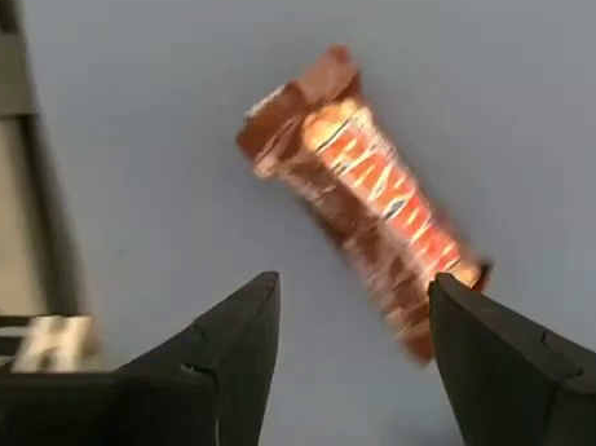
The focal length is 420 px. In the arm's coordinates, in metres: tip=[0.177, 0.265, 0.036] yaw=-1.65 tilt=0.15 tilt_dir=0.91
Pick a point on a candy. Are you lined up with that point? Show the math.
Candy: at (361, 202)
Going straight down, the gripper lands at: (360, 259)
Gap right in the image ≈ 0.000 m
Gap up in the image ≈ 0.018 m
Image right, in the arm's axes = (cos(yaw), sin(yaw)) = (cos(-1.65), sin(-1.65)) = (-0.079, -0.997)
Image up, in the arm's axes = (-sin(yaw), cos(yaw)) = (0.997, -0.079)
Move = gap right * image right + gap up * image up = 0.000 * (-0.079, -0.997) + 0.018 * (0.997, -0.079) = (0.018, -0.001) m
Goal = tip + move = (0.177, 0.265) + (0.018, -0.001) = (0.195, 0.264) m
Length of the move = sqrt(0.018^2 + (-0.001)^2) = 0.018 m
Lined up (within 0.02 m)? 0.018 < 0.02, so yes
